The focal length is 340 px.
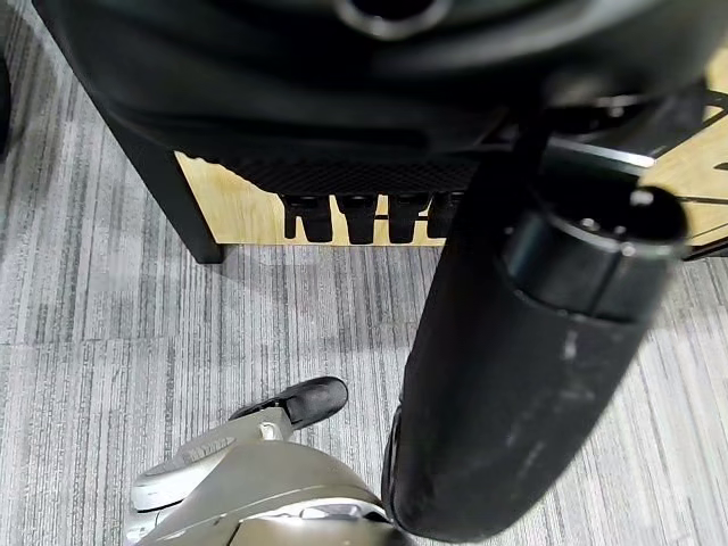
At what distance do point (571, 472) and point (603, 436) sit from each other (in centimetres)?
10.9

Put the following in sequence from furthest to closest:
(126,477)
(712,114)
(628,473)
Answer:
(628,473), (126,477), (712,114)

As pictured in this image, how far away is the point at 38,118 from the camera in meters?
0.606

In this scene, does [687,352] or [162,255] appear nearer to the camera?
[162,255]

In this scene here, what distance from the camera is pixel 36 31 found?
0.641 metres

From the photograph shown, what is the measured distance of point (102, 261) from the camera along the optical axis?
58.3 cm

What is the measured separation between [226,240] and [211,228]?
0.050m

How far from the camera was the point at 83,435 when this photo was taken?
53.5 centimetres

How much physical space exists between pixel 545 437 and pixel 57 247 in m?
0.770

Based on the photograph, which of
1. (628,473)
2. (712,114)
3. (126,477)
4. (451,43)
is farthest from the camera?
(628,473)

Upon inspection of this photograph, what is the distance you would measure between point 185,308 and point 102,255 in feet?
0.537

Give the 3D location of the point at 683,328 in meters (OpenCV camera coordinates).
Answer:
(0.743, 0.100, 0.852)

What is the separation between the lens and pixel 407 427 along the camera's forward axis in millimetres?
77

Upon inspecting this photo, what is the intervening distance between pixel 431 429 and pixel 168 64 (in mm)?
74

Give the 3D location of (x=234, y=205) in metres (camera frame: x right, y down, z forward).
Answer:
(-0.191, -0.107, 0.449)

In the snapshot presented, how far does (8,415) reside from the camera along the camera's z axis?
518 millimetres

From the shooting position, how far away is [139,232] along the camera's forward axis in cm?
60.6

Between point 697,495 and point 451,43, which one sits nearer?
point 451,43

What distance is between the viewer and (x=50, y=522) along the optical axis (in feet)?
1.659

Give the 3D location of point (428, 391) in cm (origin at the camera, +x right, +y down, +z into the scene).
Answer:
(0.9, 2.1, 6.9)

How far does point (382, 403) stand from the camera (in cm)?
63.2

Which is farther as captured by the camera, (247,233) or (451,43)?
(247,233)

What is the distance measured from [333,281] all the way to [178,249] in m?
0.281
